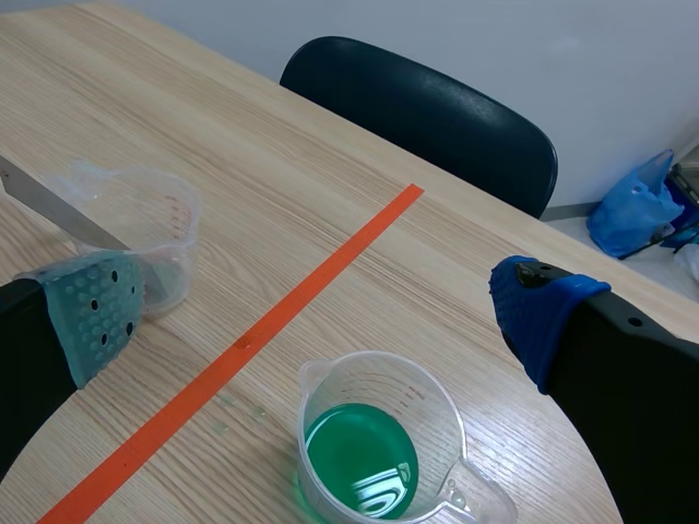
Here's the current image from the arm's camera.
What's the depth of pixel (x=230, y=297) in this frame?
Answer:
14.7 inches
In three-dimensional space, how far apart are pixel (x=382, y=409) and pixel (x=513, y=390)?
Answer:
5.5 inches
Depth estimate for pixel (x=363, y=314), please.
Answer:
15.3 inches
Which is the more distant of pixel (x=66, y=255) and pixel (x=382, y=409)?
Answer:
pixel (x=66, y=255)
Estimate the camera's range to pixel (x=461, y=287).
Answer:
17.3 inches
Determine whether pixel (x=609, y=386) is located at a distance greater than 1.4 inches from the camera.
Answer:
yep
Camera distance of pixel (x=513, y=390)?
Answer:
14.5 inches
